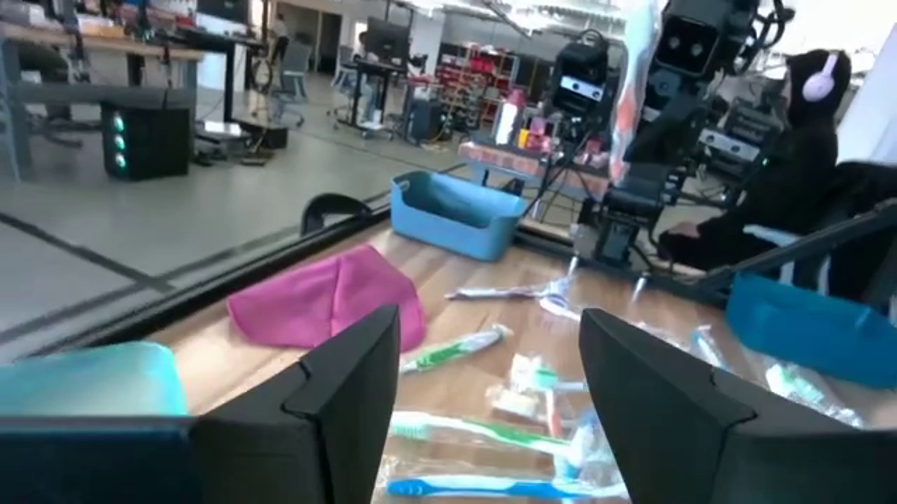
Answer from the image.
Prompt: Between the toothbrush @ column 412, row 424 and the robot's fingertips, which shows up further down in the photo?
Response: In the photo, the toothbrush @ column 412, row 424 appears further down.

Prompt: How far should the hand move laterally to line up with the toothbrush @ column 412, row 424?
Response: Something like 3.9 centimeters to the left.

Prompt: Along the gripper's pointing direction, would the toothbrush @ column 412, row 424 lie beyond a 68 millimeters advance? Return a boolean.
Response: True

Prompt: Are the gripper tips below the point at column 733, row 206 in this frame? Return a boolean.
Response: True.

